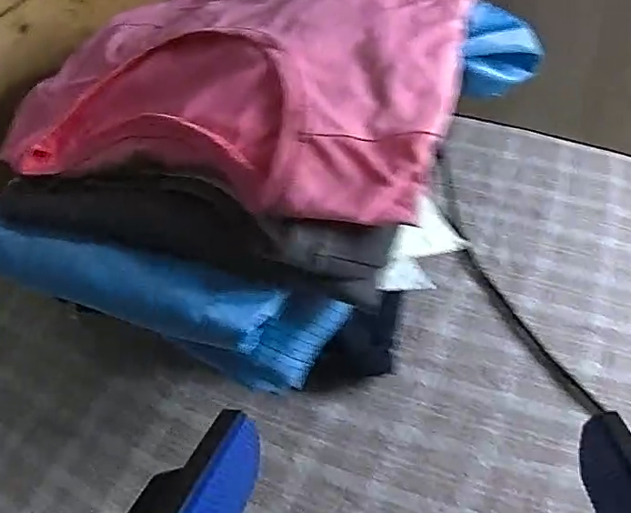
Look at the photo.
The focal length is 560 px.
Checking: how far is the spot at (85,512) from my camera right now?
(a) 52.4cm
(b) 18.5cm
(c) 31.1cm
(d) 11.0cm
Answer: (c) 31.1cm
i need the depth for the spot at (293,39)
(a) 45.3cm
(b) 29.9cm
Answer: (b) 29.9cm
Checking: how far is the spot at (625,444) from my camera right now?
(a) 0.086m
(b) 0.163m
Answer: (a) 0.086m
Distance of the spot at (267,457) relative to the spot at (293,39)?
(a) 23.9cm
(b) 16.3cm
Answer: (a) 23.9cm
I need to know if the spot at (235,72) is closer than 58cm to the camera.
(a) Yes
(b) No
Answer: (a) Yes
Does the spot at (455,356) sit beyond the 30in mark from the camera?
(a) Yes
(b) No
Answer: (b) No
